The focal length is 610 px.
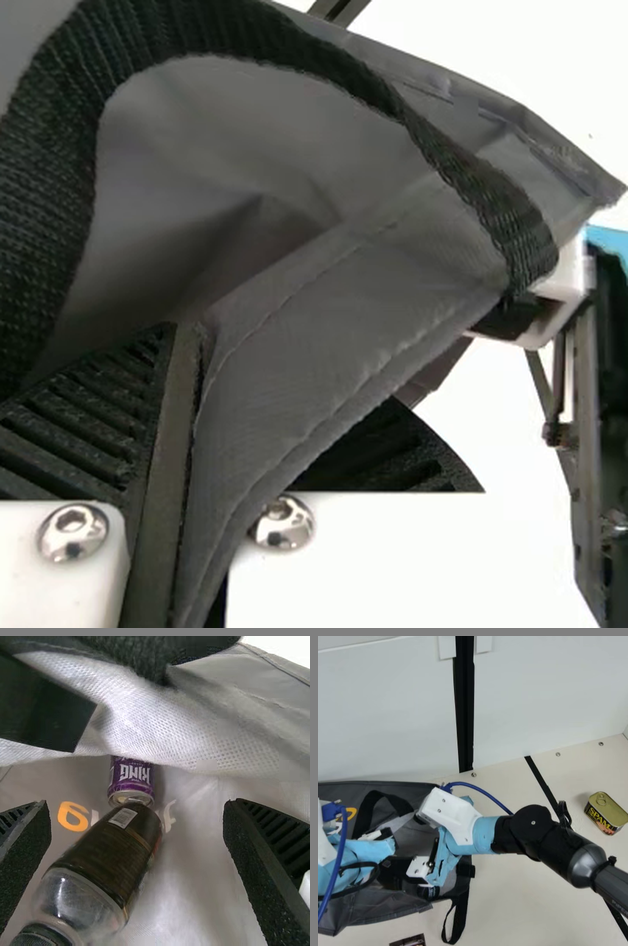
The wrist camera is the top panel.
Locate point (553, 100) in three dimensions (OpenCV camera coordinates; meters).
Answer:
(0.247, -0.221, 0.641)

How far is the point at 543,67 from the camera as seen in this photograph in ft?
1.881

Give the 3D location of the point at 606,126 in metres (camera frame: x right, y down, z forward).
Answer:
(0.339, -0.218, 0.729)

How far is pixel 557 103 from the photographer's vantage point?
2.133 feet

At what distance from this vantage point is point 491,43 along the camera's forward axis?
51.1cm

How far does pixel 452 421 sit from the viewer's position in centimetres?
45.2

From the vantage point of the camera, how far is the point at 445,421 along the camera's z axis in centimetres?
44.8

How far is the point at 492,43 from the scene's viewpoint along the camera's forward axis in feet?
1.678

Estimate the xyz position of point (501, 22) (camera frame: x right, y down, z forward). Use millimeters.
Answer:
(148, -232, 486)

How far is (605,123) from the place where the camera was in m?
0.728

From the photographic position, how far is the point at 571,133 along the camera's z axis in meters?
0.681

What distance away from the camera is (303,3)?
0.399m
